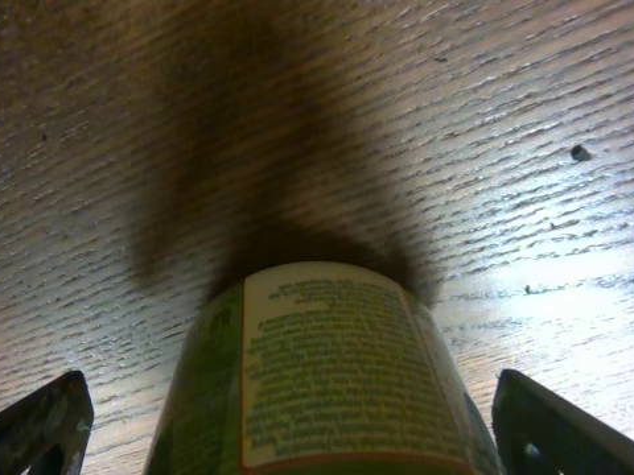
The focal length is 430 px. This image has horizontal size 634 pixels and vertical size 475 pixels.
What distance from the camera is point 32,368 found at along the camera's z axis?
4.51 inches

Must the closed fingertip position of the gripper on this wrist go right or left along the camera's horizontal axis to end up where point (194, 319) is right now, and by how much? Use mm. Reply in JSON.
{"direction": "left", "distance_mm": 27}

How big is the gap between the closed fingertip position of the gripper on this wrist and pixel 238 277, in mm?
30

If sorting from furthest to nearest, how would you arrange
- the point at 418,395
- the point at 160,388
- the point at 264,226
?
the point at 160,388 > the point at 264,226 > the point at 418,395

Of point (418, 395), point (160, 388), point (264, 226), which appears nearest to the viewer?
point (418, 395)

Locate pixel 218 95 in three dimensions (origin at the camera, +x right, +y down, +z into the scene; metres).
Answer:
(-0.019, -0.027, 0.081)

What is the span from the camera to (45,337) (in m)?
0.109

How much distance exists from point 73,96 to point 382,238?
70mm

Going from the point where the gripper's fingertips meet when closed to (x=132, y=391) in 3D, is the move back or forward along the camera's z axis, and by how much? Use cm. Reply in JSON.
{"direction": "forward", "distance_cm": 2.6}

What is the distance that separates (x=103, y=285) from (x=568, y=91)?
0.110 meters

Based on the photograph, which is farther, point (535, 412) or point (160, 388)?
point (160, 388)

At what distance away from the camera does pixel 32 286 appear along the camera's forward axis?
0.332 feet

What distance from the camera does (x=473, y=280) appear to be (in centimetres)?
10.7

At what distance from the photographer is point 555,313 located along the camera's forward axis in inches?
4.46

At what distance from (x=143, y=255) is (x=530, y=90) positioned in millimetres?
89

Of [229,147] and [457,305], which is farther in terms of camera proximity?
[457,305]

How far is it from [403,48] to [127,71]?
52 millimetres

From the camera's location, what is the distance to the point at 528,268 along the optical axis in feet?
0.347

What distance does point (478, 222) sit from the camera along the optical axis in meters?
0.099

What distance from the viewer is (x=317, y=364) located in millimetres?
71

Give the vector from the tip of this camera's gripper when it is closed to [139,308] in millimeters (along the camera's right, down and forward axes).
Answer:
(-40, -17, 11)

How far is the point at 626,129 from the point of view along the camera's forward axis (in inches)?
3.53

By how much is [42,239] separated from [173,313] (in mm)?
35

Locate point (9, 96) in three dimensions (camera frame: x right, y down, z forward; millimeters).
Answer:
(-59, -27, 79)

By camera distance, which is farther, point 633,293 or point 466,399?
point 633,293

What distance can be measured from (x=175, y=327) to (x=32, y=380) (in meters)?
0.048

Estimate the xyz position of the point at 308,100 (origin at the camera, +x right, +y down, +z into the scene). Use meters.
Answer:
(-0.002, -0.026, 0.083)
